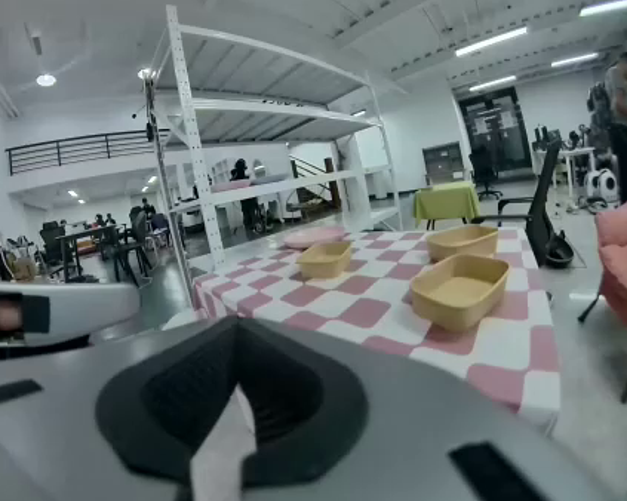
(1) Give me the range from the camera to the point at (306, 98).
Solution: Approx. 1.970 m
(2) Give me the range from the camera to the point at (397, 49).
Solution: Approx. 2.897 m
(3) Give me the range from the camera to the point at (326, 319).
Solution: Approx. 0.390 m
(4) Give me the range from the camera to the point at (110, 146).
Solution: Approx. 3.722 m
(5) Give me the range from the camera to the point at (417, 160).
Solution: Approx. 4.984 m
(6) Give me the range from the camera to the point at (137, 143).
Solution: Approx. 4.199 m
